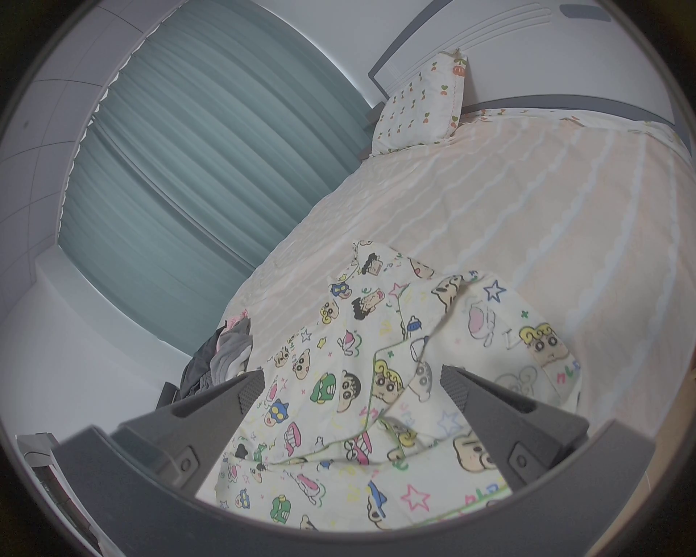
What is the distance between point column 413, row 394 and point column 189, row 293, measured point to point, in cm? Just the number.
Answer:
215.8
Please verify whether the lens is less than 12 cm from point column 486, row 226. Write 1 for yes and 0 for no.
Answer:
0
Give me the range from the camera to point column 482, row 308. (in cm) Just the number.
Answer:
17.7
